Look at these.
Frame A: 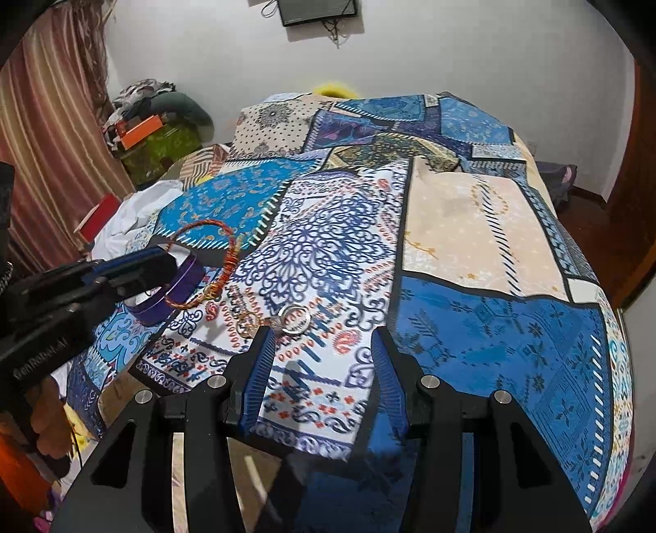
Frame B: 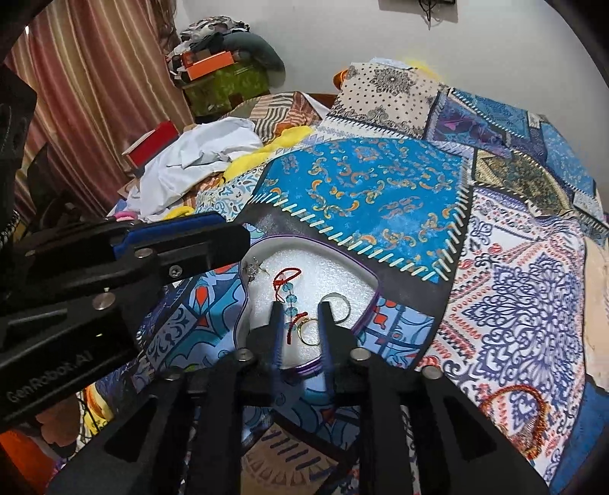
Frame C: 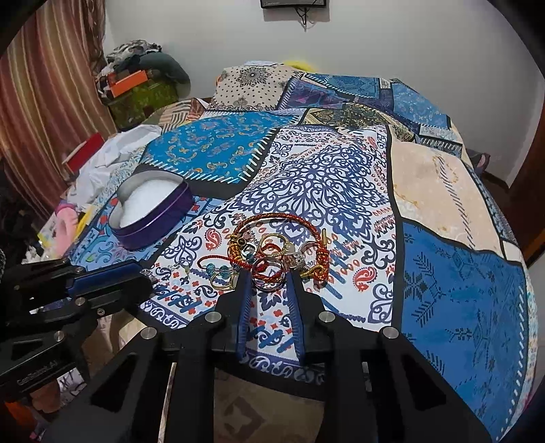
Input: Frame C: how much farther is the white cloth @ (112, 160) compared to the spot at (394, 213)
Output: 17.8 inches.
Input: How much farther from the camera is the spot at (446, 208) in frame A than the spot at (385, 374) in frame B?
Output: 6.6 inches.
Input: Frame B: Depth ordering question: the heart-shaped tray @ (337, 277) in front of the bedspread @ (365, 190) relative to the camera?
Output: Yes.
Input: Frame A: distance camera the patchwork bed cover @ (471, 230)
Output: 8.4 inches.
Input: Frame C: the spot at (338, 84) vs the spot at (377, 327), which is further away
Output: The spot at (338, 84).
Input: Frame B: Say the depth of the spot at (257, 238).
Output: 8.3 inches.
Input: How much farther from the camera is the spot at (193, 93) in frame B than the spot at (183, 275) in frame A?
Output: 37.8 inches.
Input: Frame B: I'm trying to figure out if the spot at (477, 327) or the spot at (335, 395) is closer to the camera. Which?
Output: The spot at (335, 395).
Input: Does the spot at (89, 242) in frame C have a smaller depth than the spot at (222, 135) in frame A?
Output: Yes.
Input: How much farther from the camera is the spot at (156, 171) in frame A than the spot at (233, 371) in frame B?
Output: 48.7 inches.
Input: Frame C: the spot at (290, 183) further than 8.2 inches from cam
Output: No.
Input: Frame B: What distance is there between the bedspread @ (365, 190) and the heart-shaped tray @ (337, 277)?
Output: 4.6 inches.
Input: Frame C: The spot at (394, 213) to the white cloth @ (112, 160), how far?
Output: 33.0 inches.
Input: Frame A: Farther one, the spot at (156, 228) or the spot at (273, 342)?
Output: The spot at (156, 228).
